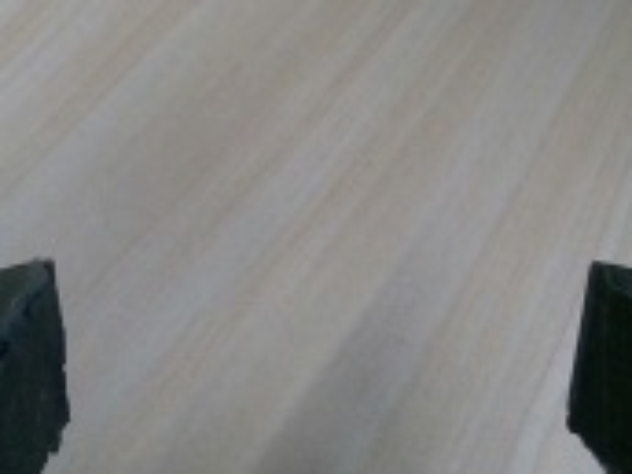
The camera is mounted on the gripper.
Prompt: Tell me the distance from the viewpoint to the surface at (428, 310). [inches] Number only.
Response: 6.2

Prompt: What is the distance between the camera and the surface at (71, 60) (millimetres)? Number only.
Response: 169

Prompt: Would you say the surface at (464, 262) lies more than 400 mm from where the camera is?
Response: no

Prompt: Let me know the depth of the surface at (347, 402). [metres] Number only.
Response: 0.145

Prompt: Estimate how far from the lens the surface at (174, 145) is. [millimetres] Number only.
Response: 164

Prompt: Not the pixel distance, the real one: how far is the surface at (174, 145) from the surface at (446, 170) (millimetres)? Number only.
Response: 58

